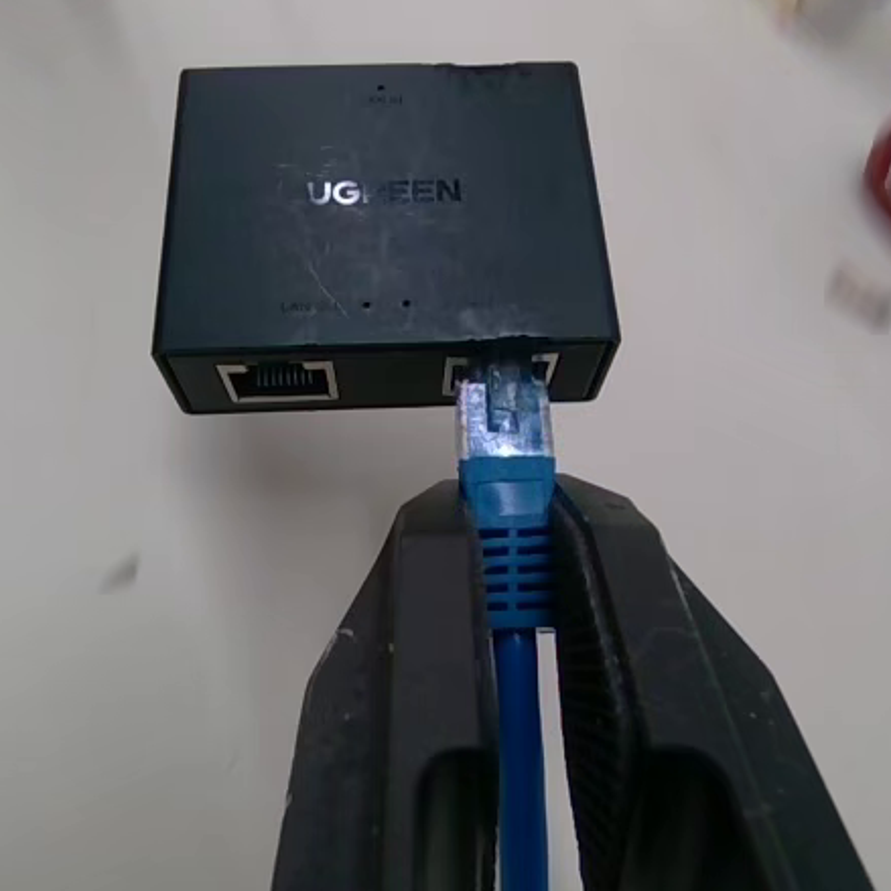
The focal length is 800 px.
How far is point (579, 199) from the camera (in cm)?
10.5
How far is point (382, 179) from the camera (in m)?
0.104
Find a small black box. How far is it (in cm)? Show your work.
Pixel: (382, 228)
Edge pixels: (166, 242), (602, 229)
Span in pixels = √((602 - 166)² + (242 - 229)²) = 436 px
Real span ≈ 5.5 cm
Depth = focal length × real span / span in pixels = 800 × 5.5 / 436 = 10.1 cm
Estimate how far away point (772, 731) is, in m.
0.062
